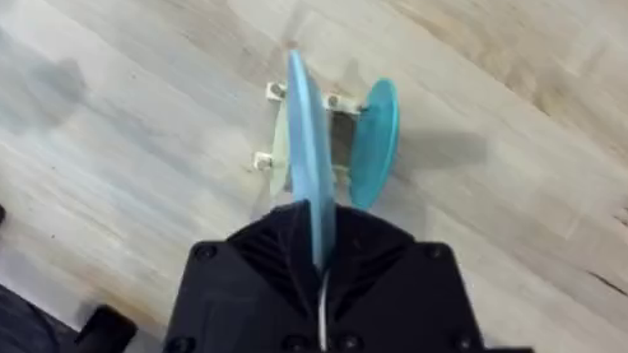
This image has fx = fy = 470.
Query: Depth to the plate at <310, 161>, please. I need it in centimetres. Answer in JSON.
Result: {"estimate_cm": 16.5}
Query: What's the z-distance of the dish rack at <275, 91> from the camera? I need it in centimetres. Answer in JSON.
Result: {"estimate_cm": 44.4}
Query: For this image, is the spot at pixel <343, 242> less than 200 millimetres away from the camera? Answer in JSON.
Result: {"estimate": true}
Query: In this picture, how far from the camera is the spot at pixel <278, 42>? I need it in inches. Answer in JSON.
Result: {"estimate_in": 17.9}
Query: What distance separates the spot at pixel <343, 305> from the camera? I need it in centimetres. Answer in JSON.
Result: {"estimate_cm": 14.6}
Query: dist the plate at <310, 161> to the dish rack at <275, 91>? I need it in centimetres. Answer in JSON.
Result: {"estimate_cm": 29.2}
